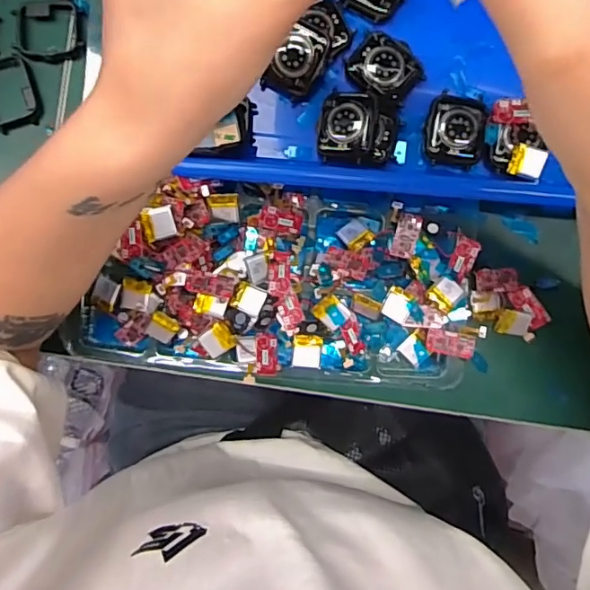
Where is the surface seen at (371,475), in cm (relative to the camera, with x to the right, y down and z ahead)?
(6.6, 15.5, 46.4)

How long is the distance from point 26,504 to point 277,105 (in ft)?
0.890

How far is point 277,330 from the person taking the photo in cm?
36.0

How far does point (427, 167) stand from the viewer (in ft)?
1.133

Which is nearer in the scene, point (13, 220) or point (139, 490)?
point (13, 220)

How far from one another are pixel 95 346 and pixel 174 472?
0.111 meters

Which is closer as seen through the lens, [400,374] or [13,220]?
[13,220]

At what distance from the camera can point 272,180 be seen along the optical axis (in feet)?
1.123

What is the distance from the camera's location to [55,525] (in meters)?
0.256

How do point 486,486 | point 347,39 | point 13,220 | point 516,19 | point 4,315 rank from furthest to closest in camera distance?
1. point 486,486
2. point 347,39
3. point 4,315
4. point 13,220
5. point 516,19

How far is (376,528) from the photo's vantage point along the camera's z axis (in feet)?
1.048

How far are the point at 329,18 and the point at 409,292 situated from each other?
6.98 inches

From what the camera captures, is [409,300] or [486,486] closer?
[409,300]

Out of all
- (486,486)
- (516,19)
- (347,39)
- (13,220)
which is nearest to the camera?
(516,19)

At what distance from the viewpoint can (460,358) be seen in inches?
13.77

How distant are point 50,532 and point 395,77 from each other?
314mm

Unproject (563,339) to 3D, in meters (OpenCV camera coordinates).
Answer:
(0.174, 0.029, 0.349)

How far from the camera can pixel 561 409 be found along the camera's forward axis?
1.133 ft

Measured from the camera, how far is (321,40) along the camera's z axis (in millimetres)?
325

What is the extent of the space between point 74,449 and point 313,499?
0.659 m

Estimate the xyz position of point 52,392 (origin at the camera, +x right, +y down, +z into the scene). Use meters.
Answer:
(-0.136, 0.055, 0.303)

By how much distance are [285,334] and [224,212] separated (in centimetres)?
8.9

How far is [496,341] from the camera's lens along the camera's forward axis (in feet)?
1.198
